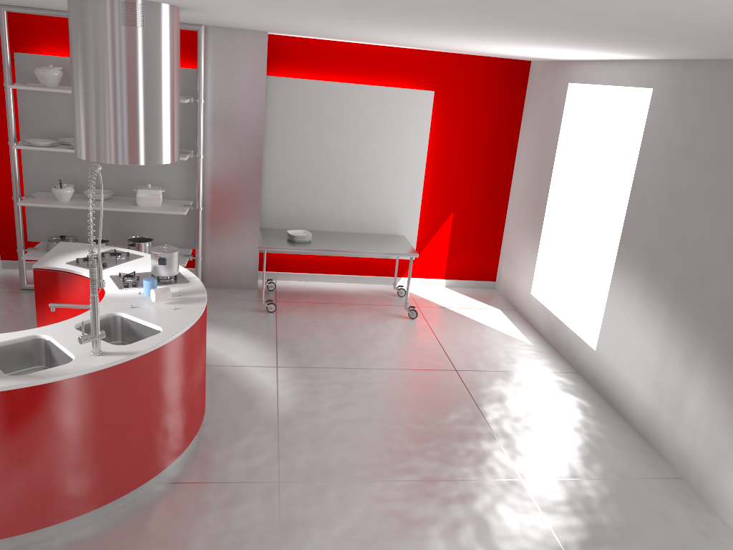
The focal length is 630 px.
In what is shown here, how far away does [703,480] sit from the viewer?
3942 millimetres

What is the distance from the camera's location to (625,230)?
4.91m

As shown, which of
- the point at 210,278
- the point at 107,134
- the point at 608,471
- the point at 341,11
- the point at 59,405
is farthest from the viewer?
the point at 210,278

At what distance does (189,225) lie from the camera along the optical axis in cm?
657

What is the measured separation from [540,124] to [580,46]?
99.0 inches

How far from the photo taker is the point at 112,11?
3613 millimetres

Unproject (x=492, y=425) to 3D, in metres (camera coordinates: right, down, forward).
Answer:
(0.90, 1.08, 4.56)

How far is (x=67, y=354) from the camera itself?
3.14m

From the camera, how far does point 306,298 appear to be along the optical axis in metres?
6.69

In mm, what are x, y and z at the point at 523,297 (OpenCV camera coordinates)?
(1674, 240, 6765)

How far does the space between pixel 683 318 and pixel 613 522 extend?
1.43 m

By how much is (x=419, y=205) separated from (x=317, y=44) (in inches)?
77.2

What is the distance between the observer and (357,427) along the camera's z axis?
172 inches

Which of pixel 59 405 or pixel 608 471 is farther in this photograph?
pixel 608 471

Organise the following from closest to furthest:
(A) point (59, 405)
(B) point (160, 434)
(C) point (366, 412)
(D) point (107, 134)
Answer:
(A) point (59, 405)
(B) point (160, 434)
(D) point (107, 134)
(C) point (366, 412)

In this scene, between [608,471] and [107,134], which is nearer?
[107,134]

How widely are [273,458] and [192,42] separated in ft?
14.2

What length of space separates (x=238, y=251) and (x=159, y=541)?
3.83m

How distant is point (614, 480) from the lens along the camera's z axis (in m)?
4.04

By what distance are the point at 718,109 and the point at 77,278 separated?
428 centimetres

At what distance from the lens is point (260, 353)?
210 inches

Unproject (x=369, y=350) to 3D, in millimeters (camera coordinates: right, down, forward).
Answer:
(22, 665, 5594)

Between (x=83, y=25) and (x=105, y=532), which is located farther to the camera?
(x=83, y=25)
